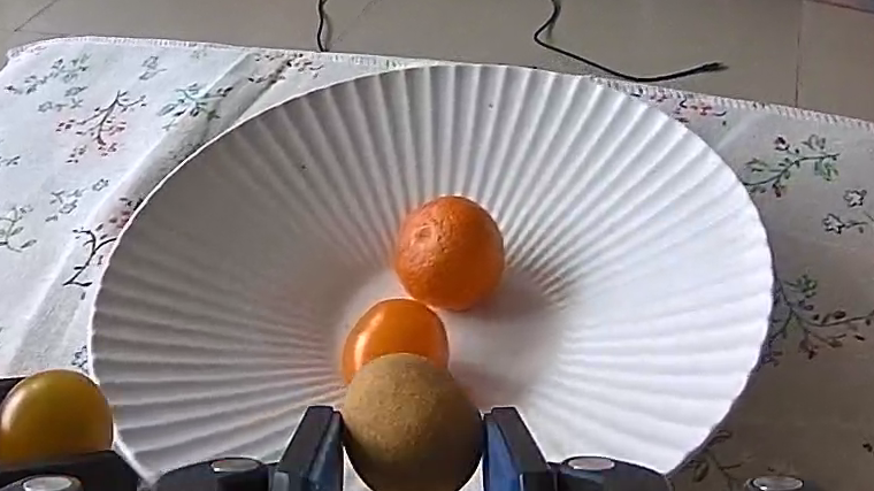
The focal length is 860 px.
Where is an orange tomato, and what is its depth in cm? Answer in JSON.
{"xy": [401, 328], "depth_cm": 24.7}
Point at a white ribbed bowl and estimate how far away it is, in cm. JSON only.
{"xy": [625, 322], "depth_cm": 25.5}
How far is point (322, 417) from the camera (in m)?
0.129
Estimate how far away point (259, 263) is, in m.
0.298
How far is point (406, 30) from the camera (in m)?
1.122
